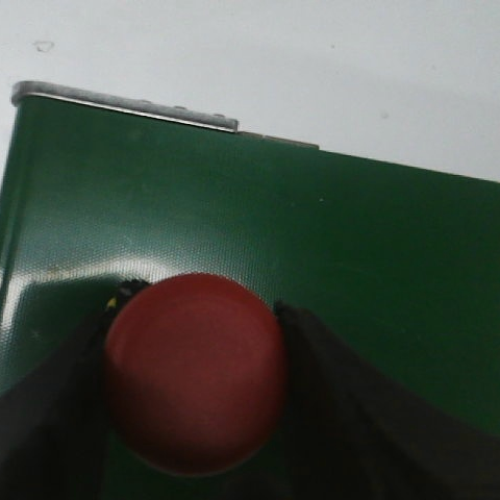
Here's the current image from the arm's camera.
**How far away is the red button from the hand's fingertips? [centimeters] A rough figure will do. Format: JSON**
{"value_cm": 2}

